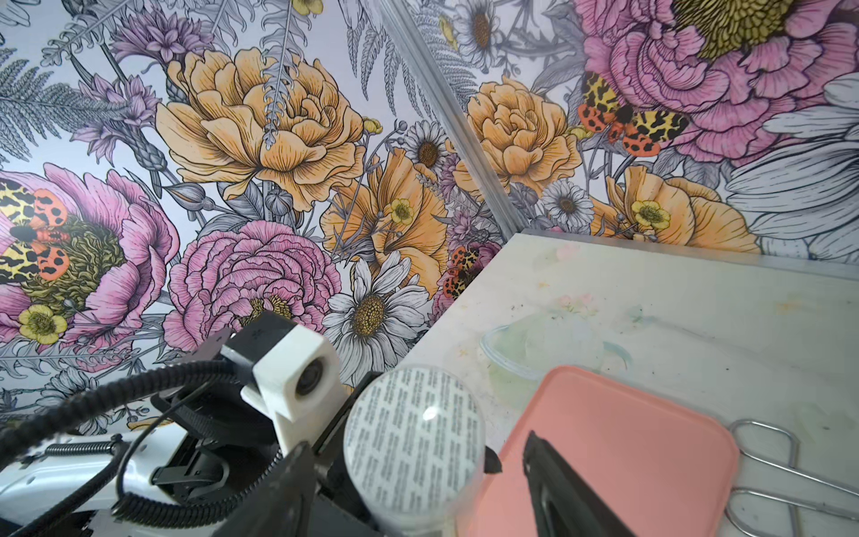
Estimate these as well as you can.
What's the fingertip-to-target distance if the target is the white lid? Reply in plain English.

The Euclidean distance from the gripper fingertips to the white lid is 5 mm.

